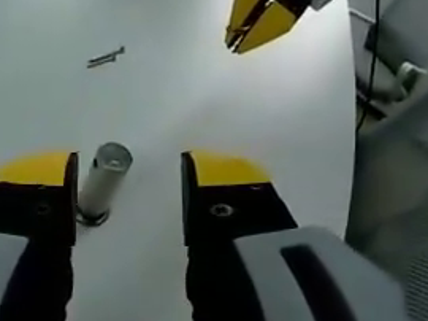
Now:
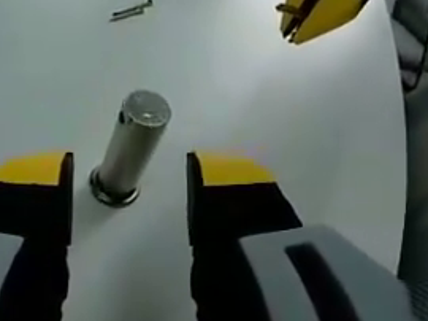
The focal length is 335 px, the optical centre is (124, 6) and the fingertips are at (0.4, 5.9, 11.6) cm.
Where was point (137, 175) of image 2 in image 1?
[106, 203]
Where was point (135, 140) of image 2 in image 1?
[105, 180]
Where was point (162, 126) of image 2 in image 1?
[125, 170]
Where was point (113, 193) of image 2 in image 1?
[87, 215]
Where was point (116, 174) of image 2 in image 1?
[90, 201]
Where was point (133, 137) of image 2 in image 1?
[104, 177]
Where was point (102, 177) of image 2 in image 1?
[79, 202]
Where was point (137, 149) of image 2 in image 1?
[107, 186]
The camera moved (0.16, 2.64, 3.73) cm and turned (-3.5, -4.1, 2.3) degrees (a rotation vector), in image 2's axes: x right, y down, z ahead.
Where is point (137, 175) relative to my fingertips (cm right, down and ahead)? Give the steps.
Same point in image 1: (106, 203)
Lens distortion: too large to triangulate
Estimated depth: about 13.9 cm
Right of the camera: about 0.6 cm
Down from the camera: about 7.7 cm
From the fingertips = (right, down, depth) - fingertips = (0.6, 7.7, 13.9) - (0.4, 5.9, 11.6) = (0.2, 1.8, 2.3) cm
If I closed now, would that point be between the fingertips? no
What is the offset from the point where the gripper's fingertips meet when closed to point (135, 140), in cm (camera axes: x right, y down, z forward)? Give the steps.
Same point in image 1: (105, 180)
Lens distortion: too large to triangulate
Estimated depth: about 12.3 cm
Right of the camera: about 0.4 cm
Down from the camera: about 5.2 cm
From the fingertips = (right, down, depth) - fingertips = (0.4, 5.2, 12.3) - (0.4, 5.9, 11.6) = (0.0, -0.7, 0.7) cm
If I closed now, would that point be between the fingertips? maybe
